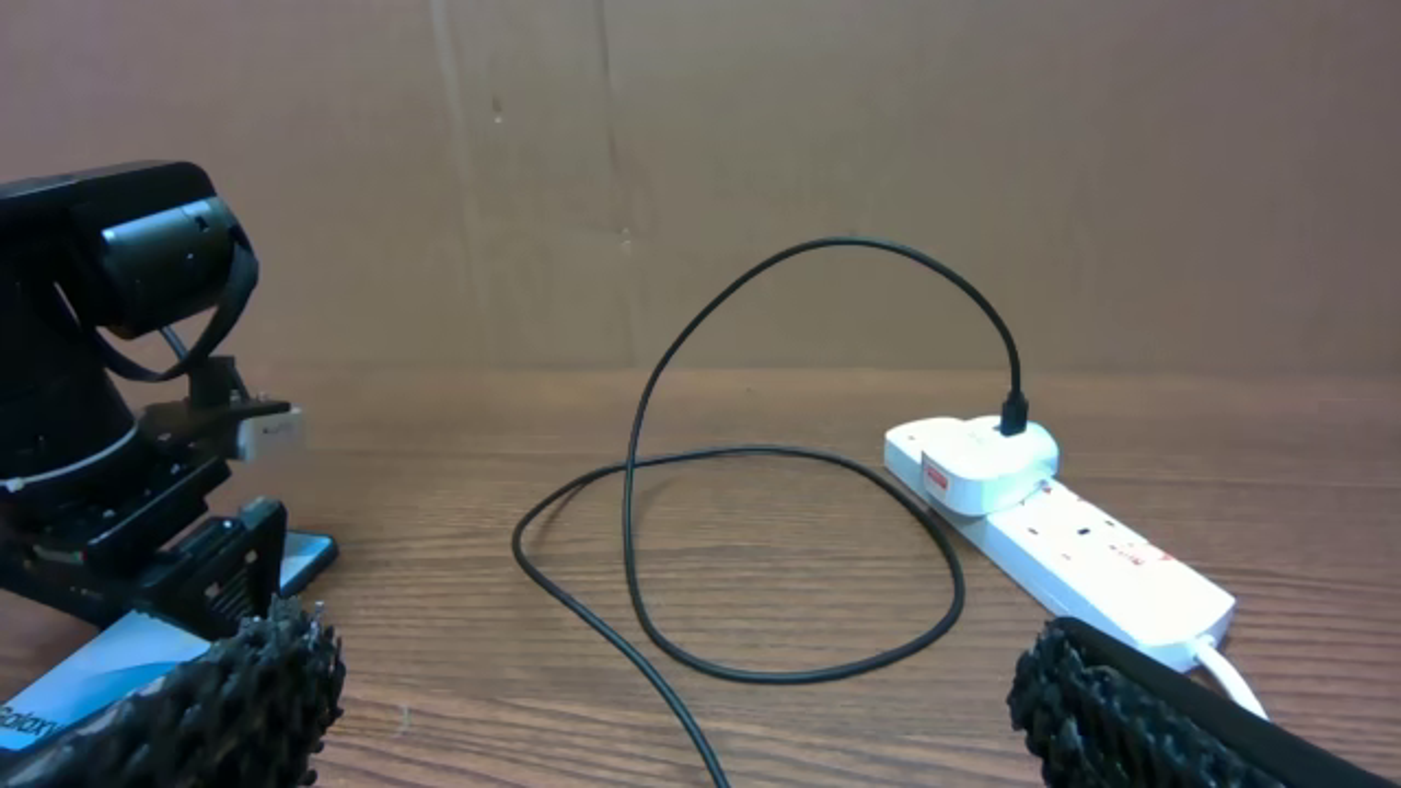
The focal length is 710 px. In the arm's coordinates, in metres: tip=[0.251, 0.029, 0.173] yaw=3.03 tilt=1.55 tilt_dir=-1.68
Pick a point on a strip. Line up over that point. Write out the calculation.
Strip: pixel (1093, 559)
Going straight down, the gripper lands: below the picture
Error right in the picture: about 0.182 m
Error up in the picture: about 0.201 m
Picture right, in the arm's axes = (cos(yaw), sin(yaw)) = (cos(3.03), sin(3.03)) = (-0.994, 0.111)
Picture up, in the arm's axes = (-sin(yaw), cos(yaw)) = (-0.111, -0.994)
Move = error right * picture right + error up * picture up = 0.182 * (-0.994, 0.111) + 0.201 * (-0.111, -0.994) = (-0.203, -0.180) m
Goal = tip + move = (0.251, 0.029) + (-0.203, -0.180) = (0.048, -0.151) m
Length of the move = sqrt((-0.203)^2 + (-0.180)^2) = 0.271 m
Lined up before the move (within 0.02 m)? 0.271 >= 0.02, so no
